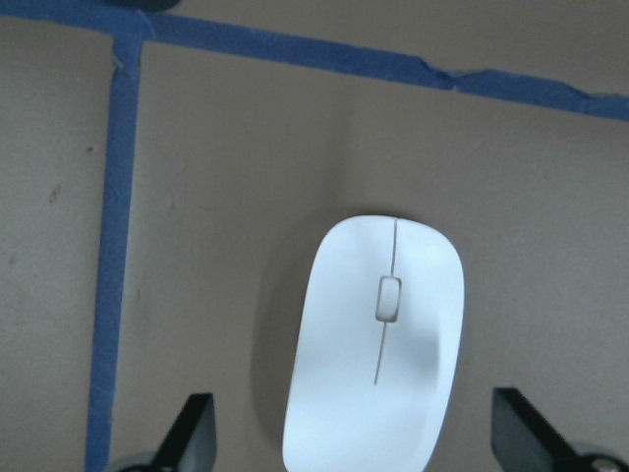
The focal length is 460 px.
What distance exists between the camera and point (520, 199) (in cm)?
17.6

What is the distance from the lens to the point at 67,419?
187mm

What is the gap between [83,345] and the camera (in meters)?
0.181

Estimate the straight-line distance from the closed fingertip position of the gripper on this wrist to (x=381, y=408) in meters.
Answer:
0.015

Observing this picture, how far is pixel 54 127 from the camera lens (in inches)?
6.50

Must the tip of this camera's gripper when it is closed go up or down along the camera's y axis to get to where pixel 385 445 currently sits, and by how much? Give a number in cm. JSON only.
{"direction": "down", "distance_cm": 2.1}

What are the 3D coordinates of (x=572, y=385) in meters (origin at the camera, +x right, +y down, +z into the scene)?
(0.108, 0.063, 0.192)

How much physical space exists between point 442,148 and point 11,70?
15.8cm

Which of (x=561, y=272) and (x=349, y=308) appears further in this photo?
(x=561, y=272)

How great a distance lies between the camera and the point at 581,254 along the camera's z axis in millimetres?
181

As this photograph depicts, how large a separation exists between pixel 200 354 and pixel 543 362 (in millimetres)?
141

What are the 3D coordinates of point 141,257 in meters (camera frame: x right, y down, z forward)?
(-0.067, 0.008, 0.175)

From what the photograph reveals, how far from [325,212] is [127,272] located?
80mm

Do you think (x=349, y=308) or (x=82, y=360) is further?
(x=82, y=360)

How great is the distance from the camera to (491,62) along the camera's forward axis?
6.53 inches

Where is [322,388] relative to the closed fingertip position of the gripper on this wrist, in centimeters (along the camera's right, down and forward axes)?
(-0.9, -0.3, 0.4)

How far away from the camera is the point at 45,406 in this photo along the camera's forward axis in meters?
0.186

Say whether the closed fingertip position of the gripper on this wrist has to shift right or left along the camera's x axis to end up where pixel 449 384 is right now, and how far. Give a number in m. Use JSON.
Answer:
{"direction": "right", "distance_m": 0.037}

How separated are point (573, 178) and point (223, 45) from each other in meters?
0.140

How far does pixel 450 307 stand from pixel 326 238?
51 mm

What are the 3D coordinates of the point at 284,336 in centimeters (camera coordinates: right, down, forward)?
(-1.3, 4.0, 18.4)

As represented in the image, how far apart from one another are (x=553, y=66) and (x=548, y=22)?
0.61 inches

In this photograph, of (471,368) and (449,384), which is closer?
(449,384)

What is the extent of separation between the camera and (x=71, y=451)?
0.190 meters

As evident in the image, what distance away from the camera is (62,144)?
0.166 metres
